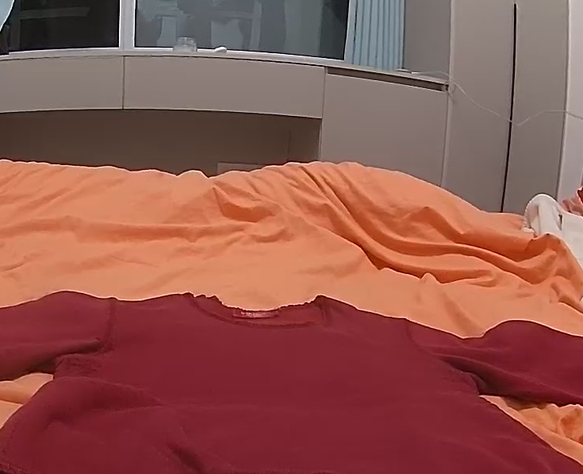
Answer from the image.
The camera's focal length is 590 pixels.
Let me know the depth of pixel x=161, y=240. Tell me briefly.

Looks like 39.5 inches.

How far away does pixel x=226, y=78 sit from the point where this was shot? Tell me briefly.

About 75.0 inches from the camera.

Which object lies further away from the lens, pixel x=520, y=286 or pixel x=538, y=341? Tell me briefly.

The more distant is pixel x=520, y=286.

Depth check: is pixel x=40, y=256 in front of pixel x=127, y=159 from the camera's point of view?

Yes

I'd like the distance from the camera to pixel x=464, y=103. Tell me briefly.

The camera is 81.6 inches from pixel x=464, y=103.

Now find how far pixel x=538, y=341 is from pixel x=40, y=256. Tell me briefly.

approx 28.6 inches

